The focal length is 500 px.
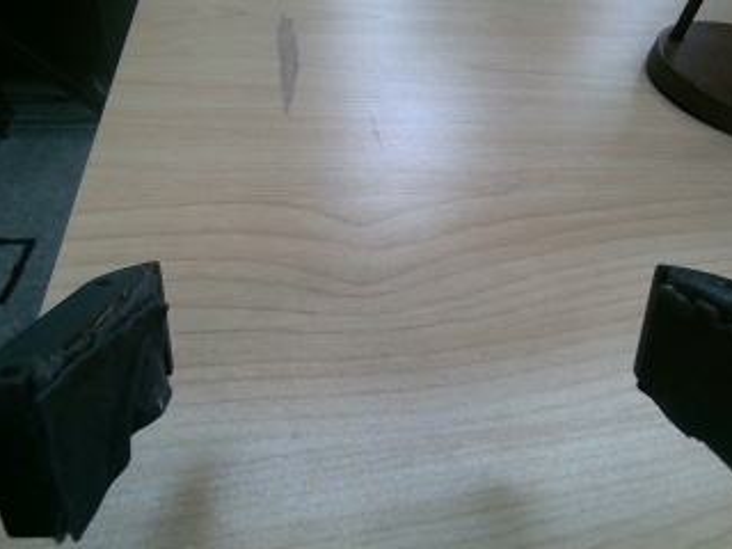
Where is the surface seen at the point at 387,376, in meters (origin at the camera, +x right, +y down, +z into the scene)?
(0.006, 0.027, 0.130)

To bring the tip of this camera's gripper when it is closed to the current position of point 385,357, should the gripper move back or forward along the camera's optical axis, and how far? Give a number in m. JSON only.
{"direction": "forward", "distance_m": 0.020}

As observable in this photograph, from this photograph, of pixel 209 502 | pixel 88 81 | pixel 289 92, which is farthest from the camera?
pixel 88 81

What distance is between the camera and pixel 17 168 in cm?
124.0

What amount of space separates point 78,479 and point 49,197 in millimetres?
1356

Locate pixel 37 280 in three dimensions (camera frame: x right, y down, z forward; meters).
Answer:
(-0.697, 0.012, 1.028)

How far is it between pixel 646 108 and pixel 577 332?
15.0 centimetres

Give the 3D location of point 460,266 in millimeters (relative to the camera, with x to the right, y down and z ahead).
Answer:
(30, -2, 158)

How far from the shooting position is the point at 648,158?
0.210 m

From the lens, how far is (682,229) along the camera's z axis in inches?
7.16

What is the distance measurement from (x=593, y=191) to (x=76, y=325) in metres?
0.182

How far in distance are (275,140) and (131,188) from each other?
0.056 meters

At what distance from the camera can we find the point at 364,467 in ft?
0.374

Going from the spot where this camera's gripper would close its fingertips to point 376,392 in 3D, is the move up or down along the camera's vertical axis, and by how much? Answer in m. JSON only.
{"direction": "down", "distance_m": 0.022}

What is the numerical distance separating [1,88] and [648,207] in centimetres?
153.1

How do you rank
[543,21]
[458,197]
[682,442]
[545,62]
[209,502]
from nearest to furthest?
[209,502] → [682,442] → [458,197] → [545,62] → [543,21]

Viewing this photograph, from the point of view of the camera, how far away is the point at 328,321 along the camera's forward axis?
0.457 ft

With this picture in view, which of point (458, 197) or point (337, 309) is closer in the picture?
point (337, 309)

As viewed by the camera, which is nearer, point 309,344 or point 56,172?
point 309,344

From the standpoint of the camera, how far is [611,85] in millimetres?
249

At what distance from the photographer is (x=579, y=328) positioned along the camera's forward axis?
147 millimetres

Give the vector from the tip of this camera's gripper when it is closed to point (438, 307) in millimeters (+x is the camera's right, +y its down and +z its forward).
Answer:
(15, 2, 33)

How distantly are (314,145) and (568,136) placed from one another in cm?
11.0

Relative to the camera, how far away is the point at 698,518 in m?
0.115

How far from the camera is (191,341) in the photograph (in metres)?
0.130

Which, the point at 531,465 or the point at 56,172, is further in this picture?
the point at 56,172

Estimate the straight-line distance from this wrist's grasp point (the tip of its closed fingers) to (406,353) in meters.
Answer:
0.026
